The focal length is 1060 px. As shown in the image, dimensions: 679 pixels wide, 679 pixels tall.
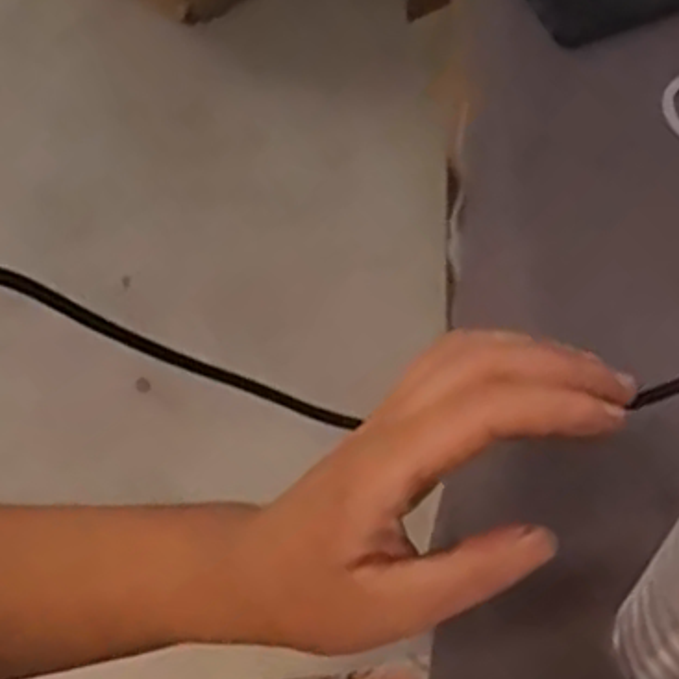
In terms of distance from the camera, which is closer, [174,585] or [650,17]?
[174,585]

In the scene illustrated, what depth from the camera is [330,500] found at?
1.027 feet

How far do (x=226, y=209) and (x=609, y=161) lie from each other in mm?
1047

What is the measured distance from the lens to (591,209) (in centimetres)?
54.9

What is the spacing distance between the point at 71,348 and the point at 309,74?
516 millimetres

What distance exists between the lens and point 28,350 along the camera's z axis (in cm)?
133.0

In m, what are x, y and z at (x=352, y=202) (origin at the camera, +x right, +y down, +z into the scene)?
(0.020, -0.204, 1.574)

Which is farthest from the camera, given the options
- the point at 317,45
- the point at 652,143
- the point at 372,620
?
the point at 317,45

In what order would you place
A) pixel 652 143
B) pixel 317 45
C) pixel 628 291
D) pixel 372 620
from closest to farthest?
pixel 372 620 < pixel 628 291 < pixel 652 143 < pixel 317 45

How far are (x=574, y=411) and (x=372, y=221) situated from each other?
4.261 ft

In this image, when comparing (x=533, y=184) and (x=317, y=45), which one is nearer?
(x=533, y=184)

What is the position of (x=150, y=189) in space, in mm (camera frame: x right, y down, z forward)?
(-272, -217, 1553)

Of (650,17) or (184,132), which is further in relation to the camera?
(184,132)

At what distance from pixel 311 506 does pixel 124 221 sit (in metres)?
1.30

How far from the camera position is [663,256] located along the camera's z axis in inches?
21.40

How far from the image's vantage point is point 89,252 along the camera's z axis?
1.56 m

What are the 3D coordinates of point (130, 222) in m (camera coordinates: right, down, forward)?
(-0.302, -0.170, 1.559)

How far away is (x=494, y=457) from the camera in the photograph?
0.48 meters

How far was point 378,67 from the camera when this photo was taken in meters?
1.51

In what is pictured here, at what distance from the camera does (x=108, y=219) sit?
61.21 inches

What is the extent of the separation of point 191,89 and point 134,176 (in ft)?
0.49

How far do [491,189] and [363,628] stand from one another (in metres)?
0.37

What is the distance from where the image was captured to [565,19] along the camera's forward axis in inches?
25.27
